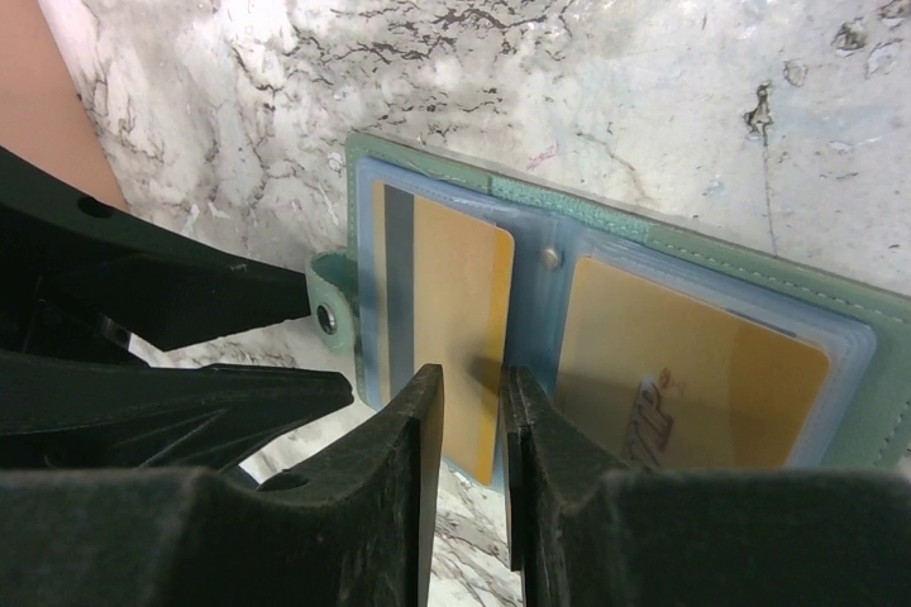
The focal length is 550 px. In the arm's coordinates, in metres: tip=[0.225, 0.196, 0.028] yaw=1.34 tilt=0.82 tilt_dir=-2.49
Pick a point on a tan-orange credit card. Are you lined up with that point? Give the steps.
Tan-orange credit card: pixel (690, 386)
Spot straight below the gripper: (490, 364)
Offset right in the image ≈ 0.054 m
Offset up in the image ≈ 0.010 m (measured in the arm's xy plane; from this camera angle, the point appears below the landing spot)
Image right, in the arm's axes = (cos(yaw), sin(yaw)) = (cos(1.34), sin(1.34)) = (0.229, 0.973)
Image up, in the arm's axes = (-sin(yaw), cos(yaw)) = (-0.973, 0.229)
Move = offset right × image right + offset up × image up = 0.054 × (0.229, 0.973) + 0.010 × (-0.973, 0.229) = (0.003, 0.055) m
New position = tip + move = (0.225, 0.196) + (0.003, 0.055) = (0.228, 0.251) m
Length of the move = √(0.003² + 0.055²) = 0.055 m
Lined up (within 0.02 m)? 0.055 ≥ 0.02, so no
